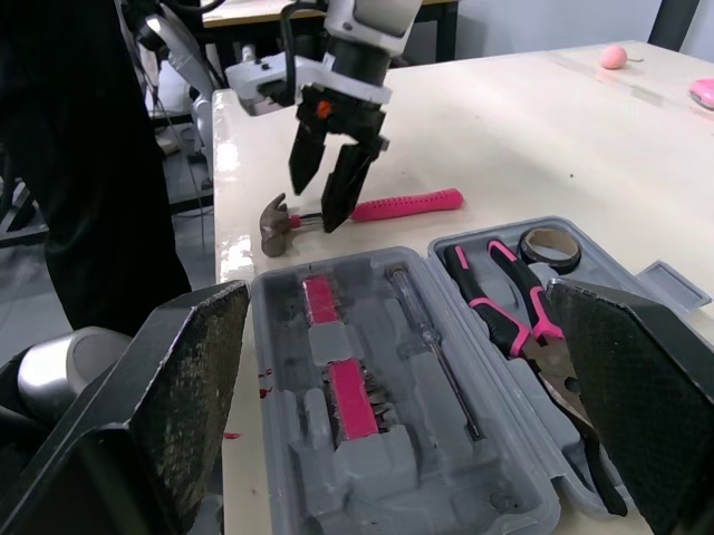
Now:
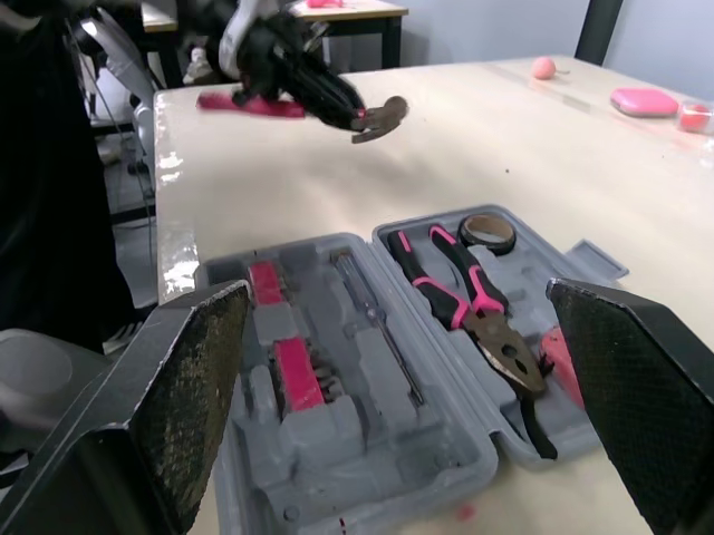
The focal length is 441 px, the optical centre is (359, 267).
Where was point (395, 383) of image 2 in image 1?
[451, 414]
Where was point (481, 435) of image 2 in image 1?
[541, 479]
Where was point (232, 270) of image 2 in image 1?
[286, 283]
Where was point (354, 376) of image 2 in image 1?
[408, 402]
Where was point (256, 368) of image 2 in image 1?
[310, 390]
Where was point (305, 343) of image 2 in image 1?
[359, 366]
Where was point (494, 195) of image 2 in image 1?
[558, 205]
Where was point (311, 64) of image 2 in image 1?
moved
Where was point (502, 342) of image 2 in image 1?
[565, 374]
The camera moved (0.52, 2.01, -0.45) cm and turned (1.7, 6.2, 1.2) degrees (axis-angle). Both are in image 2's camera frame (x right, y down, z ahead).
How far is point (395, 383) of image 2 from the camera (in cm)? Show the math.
Same point in image 1: (451, 414)
Lens distortion: small
With the camera's turn undone = (451, 414) rotated by (-1.7, -6.2, -1.2) degrees = (406, 425)
Shift in y = 425 - 383 = 42 px
Pixels from centre = 425 - 267 = 158 px
Depth = (focal length * move down - pixels from centre * move ahead) / shift = (441 * 2.01 - 158 * (-0.45)) / 42 = (886.41 - (-71.1)) / 42 = 957.51 / 42 = 22.8 cm
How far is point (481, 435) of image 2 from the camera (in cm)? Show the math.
Same point in image 1: (541, 479)
Lens distortion: small
With the camera's turn undone = (541, 479) rotated by (-1.7, -6.2, -1.2) degrees = (494, 484)
Shift in y = 484 - 435 = 49 px
Pixels from centre = 484 - 267 = 217 px
Depth = (focal length * move down - pixels from centre * move ahead) / shift = (441 * 2.01 - 217 * (-0.45)) / 49 = (886.41 - (-97.65)) / 49 = 984.06 / 49 = 20.1 cm
